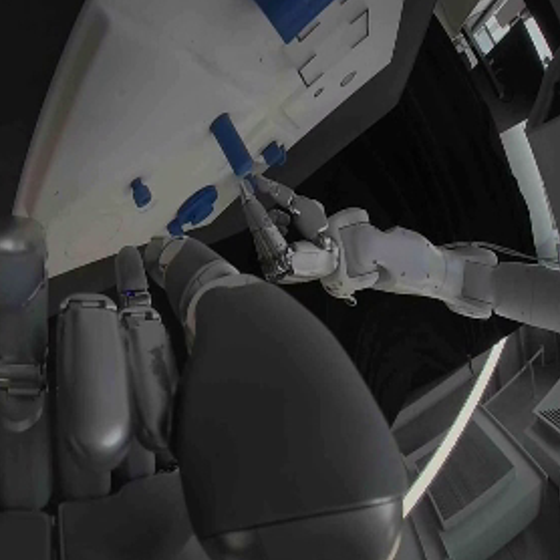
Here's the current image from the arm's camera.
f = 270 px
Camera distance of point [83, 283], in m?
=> 0.277 m
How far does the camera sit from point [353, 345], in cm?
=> 137.1 cm
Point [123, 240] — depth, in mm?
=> 264 mm
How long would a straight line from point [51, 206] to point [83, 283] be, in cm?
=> 20.4 cm
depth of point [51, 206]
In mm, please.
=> 113 mm
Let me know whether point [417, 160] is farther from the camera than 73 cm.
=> Yes
